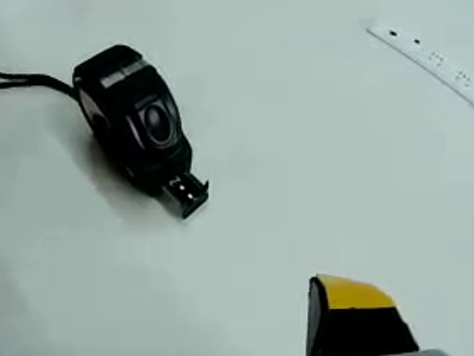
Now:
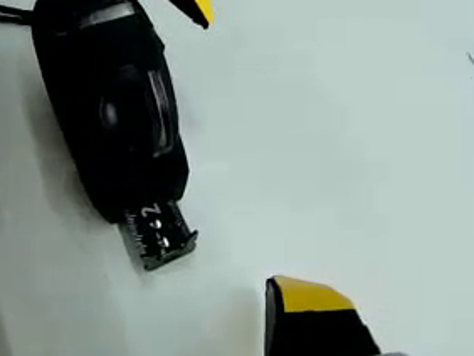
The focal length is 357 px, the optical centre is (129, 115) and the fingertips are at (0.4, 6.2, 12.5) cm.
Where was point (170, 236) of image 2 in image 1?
[192, 191]
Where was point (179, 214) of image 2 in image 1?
[193, 177]
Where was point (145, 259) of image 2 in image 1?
[182, 209]
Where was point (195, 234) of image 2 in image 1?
[207, 184]
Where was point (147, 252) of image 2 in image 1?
[182, 204]
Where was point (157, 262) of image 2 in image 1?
[190, 209]
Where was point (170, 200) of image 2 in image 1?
[185, 171]
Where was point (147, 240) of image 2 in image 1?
[179, 198]
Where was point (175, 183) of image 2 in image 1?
[186, 160]
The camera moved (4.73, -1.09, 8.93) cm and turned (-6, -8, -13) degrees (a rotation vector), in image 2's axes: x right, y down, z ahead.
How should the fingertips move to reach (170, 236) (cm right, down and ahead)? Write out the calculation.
In image 1: (192, 191)
Lens distortion: small
Corrected for the turn = (192, 191) rotated by (6, 8, 13) degrees = (228, 173)
Parallax in y = 173 - 236 = -63 px
Pixels from centre = 173 - 115 = 58 px
Depth = (focal length × move down - pixels from centre × move ahead) / parallax = (357 × (-1.09) - 58 × 8.93) / (-63) = (-389.13 - 517.94) / (-63) = -907.07 / (-63) = 14.4 cm
Right of the camera ≈ 1.7 cm
Down from the camera ≈ 5.1 cm
Offset = (right, down, depth) - fingertips = (1.7, 5.1, 14.4) - (0.4, 6.2, 12.5) = (1.3, -1.1, 1.9) cm
Would the fingertips close on that exact spot? no
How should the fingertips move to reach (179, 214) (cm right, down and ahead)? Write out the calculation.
In image 1: (193, 177)
Lens distortion: small
Corrected for the turn = (193, 177) rotated by (6, 8, 13) degrees = (232, 159)
Parallax in y = 159 - 214 = -55 px
Pixels from centre = 159 - 115 = 44 px
Depth = (focal length × move down - pixels from centre × move ahead) / parallax = (357 × (-1.09) - 44 × 8.93) / (-55) = (-389.13 - 392.92) / (-55) = -782.05 / (-55) = 14.2 cm
Right of the camera ≈ 2.0 cm
Down from the camera ≈ 4.1 cm
Offset = (right, down, depth) - fingertips = (2.0, 4.1, 14.2) - (0.4, 6.2, 12.5) = (1.6, -2.1, 1.7) cm
Would the fingertips close on that exact spot? no
